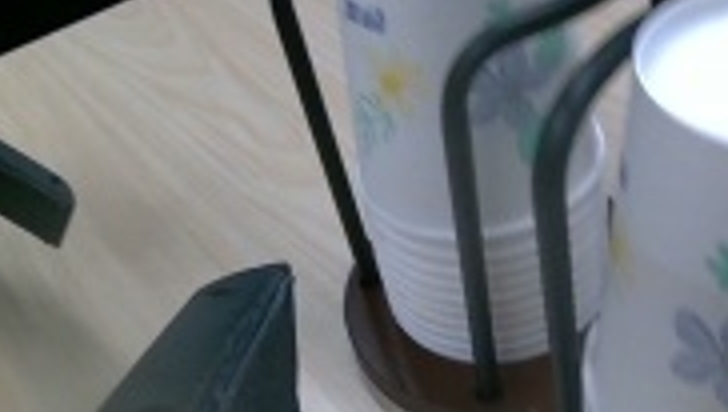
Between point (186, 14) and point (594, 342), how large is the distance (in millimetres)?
377

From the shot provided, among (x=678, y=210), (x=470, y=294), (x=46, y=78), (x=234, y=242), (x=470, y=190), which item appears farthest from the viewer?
(x=46, y=78)

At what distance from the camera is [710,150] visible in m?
0.123

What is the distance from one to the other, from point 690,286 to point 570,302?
42 millimetres

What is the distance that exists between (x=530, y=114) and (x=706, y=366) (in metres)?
0.085

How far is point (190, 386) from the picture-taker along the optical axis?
0.075 metres

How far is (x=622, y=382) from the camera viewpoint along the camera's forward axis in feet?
0.540

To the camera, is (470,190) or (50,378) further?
(50,378)

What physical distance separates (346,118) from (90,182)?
0.116m

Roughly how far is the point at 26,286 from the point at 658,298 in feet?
0.904

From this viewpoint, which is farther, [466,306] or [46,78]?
[46,78]

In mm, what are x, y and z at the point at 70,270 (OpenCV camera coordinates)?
(-114, 26, 354)

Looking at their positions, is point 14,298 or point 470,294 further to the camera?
point 14,298

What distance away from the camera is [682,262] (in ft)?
0.443

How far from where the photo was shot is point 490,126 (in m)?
0.207

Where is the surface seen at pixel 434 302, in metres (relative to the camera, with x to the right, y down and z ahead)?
(0.021, 0.028, 0.247)

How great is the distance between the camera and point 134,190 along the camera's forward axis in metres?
0.386

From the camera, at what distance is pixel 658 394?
15.4 centimetres

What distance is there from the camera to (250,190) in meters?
0.370

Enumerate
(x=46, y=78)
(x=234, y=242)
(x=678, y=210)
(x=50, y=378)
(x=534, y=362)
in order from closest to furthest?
(x=678, y=210), (x=534, y=362), (x=50, y=378), (x=234, y=242), (x=46, y=78)

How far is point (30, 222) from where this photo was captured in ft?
1.001

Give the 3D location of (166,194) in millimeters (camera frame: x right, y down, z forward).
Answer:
(-82, -4, 380)

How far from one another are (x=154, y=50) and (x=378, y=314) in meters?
0.253
